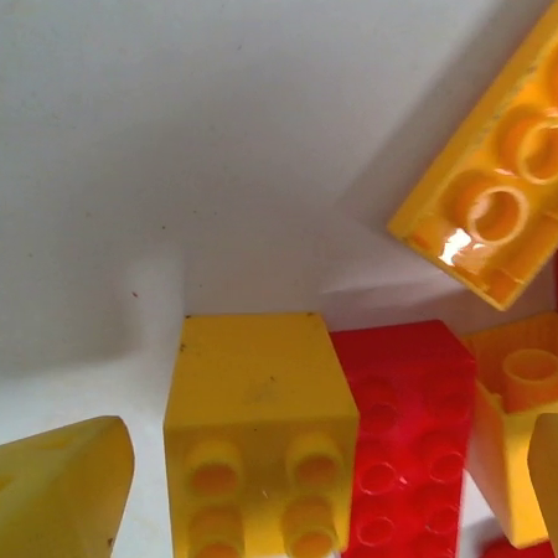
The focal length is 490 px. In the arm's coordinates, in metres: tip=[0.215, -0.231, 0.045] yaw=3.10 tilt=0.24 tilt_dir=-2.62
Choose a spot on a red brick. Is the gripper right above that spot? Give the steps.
Red brick: pixel (402, 440)
Spot straight below the gripper: (329, 441)
Error right in the picture ≈ 0.018 m
Error up in the picture ≈ -0.008 m
Picture right, in the arm's axes = (cos(yaw), sin(yaw)) = (cos(3.10), sin(3.10)) = (-0.999, 0.042)
Picture up, in the arm's axes = (-sin(yaw), cos(yaw)) = (-0.042, -0.999)
Move = error right × picture right + error up × picture up = 0.018 × (-0.999, 0.042) + (-0.008) × (-0.042, -0.999) = (-0.018, 0.009) m
Goal = tip + move = (0.215, -0.231) + (-0.018, 0.009) = (0.197, -0.222) m
Length of the move = √((-0.018)² + 0.009²) = 0.02012 m
Lined up (within 0.02 m)? 0.02012 ≥ 0.02, so no
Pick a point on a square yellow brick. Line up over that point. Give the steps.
Square yellow brick: pixel (259, 428)
Spot straight below the gripper: (329, 441)
Error right in the picture ≈ -0.013 m
Error up in the picture ≈ 0.013 m
Picture right, in the arm's axes = (cos(yaw), sin(yaw)) = (cos(3.10), sin(3.10)) = (-0.999, 0.042)
Picture up, in the arm's axes = (-sin(yaw), cos(yaw)) = (-0.042, -0.999)
Move = error right × picture right + error up × picture up = -0.013 × (-0.999, 0.042) + 0.013 × (-0.042, -0.999) = (0.012, -0.014) m
Goal = tip + move = (0.215, -0.231) + (0.012, -0.014) = (0.227, -0.245) m
Length of the move = √(0.012² + (-0.014)²) = 0.018 m
Lined up already (within 0.02 m)? 0.018 < 0.02, so yes
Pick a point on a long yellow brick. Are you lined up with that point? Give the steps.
Long yellow brick: pixel (557, 130)
Spot straight below the gripper: (329, 441)
Error right in the picture ≈ 0.051 m
Error up in the picture ≈ 0.056 m
Picture right, in the arm's axes = (cos(yaw), sin(yaw)) = (cos(3.10), sin(3.10)) = (-0.999, 0.042)
Picture up, in the arm's axes = (-sin(yaw), cos(yaw)) = (-0.042, -0.999)
Move = error right × picture right + error up × picture up = 0.051 × (-0.999, 0.042) + 0.056 × (-0.042, -0.999) = (-0.053, -0.054) m
Goal = tip + move = (0.215, -0.231) + (-0.053, -0.054) = (0.162, -0.285) m
Length of the move = √((-0.053)² + (-0.054)²) = 0.076 m
Lined up (within 0.02 m)? 0.076 ≥ 0.02, so no
